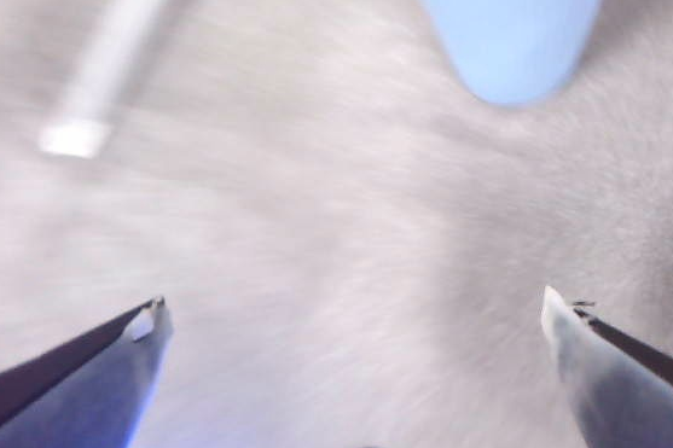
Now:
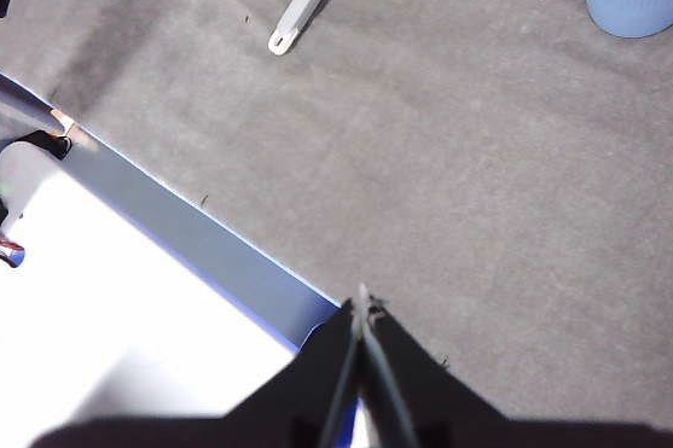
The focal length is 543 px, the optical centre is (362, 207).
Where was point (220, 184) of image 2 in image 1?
[3, 345]
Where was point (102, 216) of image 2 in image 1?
out of view
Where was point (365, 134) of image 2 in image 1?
[194, 258]
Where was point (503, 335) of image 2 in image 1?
out of view
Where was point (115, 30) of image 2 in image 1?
out of view
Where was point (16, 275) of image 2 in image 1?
out of view
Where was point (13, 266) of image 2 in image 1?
out of view
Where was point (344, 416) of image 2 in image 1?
on the gripper
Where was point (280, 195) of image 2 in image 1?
hidden
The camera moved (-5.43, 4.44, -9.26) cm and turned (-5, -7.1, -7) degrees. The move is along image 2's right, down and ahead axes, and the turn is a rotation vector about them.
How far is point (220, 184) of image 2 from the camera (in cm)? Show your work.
In image 1: (3, 345)
Lens distortion: small
Without the rotation = (3, 345) rotated by (5, 7.1, 7) degrees = (87, 251)
Disparity in x = 87 − 220 = -133 px
Pixels from centre = 87 − 362 = -275 px
Depth = (focal length × move right − pixels from centre × move ahead) / disparity = (543 × (-5.43) − (-275) × (-9.26)) / (-133) = (-2948.49 − 2546.5) / (-133) = -5494.99 / (-133) = 41.3 cm
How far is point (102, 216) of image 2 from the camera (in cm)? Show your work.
In image 1: out of view, so can't triangulate
Depth by eye ≈ 45.0 cm
